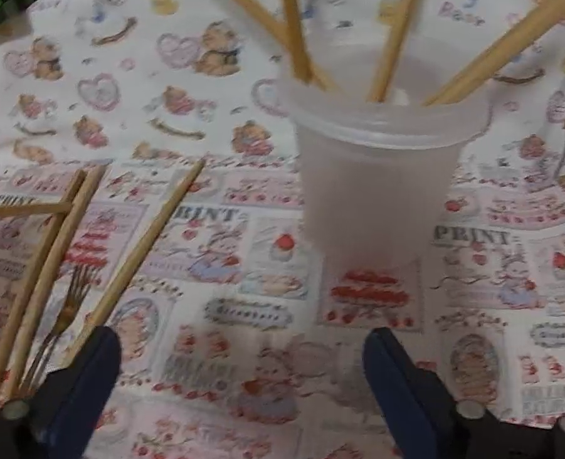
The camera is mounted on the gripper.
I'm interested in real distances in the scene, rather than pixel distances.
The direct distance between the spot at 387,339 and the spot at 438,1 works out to 0.182 m.
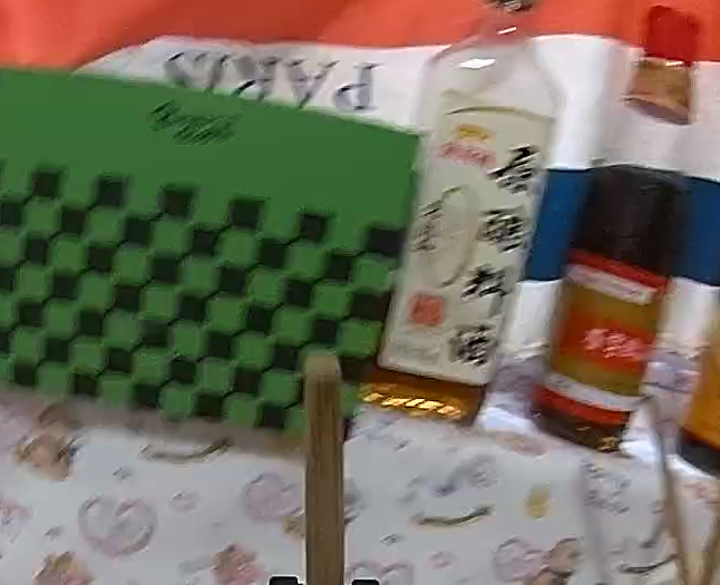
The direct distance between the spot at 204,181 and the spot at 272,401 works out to 0.092 m.
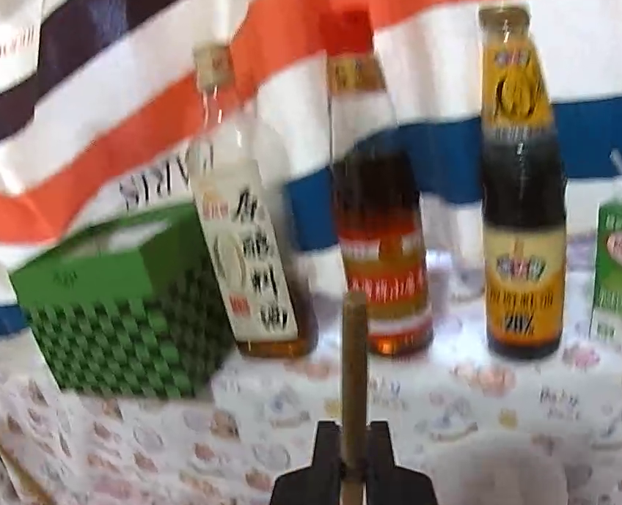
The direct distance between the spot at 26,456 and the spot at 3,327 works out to 0.204 m.
